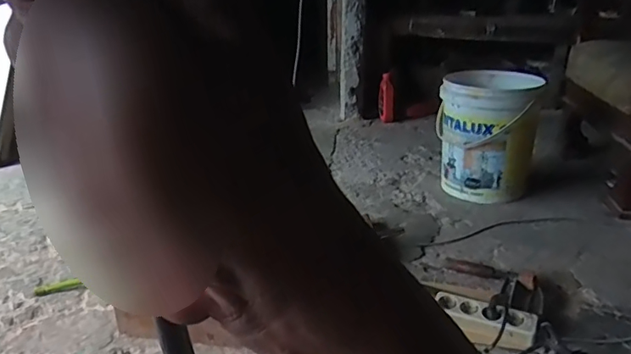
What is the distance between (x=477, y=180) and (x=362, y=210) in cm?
36.4

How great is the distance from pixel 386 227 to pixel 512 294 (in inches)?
16.13

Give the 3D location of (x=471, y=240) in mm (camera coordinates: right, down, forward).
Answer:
(430, 176, 1407)

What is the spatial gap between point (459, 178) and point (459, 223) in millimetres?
177

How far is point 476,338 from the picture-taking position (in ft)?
3.334

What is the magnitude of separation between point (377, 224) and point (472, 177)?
34.2 centimetres

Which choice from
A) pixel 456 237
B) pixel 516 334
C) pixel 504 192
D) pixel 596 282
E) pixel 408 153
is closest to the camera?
pixel 516 334

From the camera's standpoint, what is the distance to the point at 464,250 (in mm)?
1337

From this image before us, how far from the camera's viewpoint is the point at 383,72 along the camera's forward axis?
2.392 metres

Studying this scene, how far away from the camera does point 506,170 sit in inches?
61.09

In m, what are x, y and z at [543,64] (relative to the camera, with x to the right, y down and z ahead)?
(1.051, -0.519, 2.365)

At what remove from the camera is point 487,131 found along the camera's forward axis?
1.488m

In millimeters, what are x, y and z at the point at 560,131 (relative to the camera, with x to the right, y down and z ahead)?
(1050, -195, 2200)

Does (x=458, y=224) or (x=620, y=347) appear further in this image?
(x=458, y=224)

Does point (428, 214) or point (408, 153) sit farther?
point (408, 153)

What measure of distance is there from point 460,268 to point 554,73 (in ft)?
4.772

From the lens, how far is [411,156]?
6.660 feet

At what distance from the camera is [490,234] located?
143.4 centimetres

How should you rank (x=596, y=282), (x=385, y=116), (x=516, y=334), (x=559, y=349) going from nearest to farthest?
(x=559, y=349)
(x=516, y=334)
(x=596, y=282)
(x=385, y=116)

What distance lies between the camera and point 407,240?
1.330 meters

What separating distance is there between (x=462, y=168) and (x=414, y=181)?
9.16 inches

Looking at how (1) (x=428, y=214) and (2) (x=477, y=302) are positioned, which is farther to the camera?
(1) (x=428, y=214)

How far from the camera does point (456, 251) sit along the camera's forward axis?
4.368 ft
